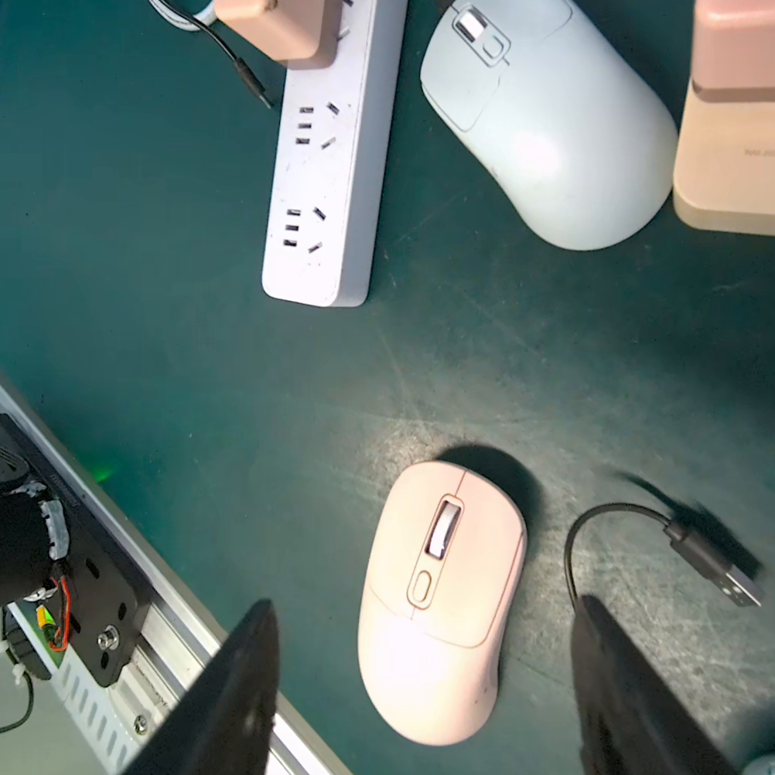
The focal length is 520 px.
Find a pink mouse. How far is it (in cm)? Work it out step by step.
Location: (431, 677)
Edges: (363, 589), (507, 618)
Size in the image = √((507 − 363)² + (618 − 589)²) = 147 px
Real size ≈ 5.6 cm
Depth = focal length × real size / size in the image = 520 × 5.6 / 147 = 19.8 cm
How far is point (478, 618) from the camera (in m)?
0.185
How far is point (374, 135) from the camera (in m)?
0.228
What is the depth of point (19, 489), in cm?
34.0
